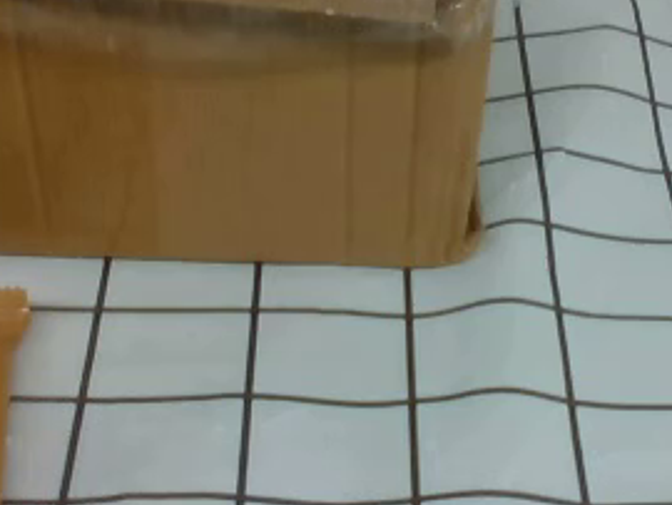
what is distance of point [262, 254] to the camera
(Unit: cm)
The depth is 48 centimeters.

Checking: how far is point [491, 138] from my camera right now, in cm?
Approximately 54 centimeters.

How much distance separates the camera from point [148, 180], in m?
That's 0.46 meters.

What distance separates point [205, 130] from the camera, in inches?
That's 18 inches.

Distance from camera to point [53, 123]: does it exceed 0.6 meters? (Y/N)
N

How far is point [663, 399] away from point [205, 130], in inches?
It's about 6 inches.

